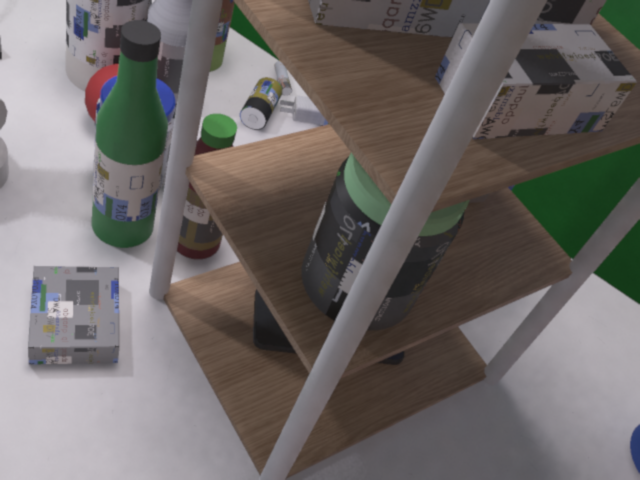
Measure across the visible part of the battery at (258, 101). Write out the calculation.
Real size: about 3.1 cm
Edge pixels: (249, 96), (273, 110)
Size in pixels = sqrt((273 - 249)^2 + (110 - 96)^2) = 28 px
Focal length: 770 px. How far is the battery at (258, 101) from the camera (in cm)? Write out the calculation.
Depth = focal length * real size / size in pixels = 770 * 3.1 / 28 = 85.2 cm
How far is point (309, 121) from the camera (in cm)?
92.7
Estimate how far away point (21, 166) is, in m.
0.779
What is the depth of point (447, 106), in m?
0.319
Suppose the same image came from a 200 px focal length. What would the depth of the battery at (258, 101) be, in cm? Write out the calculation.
Depth = focal length * real size / size in pixels = 200 * 3.1 / 28 = 22.1 cm
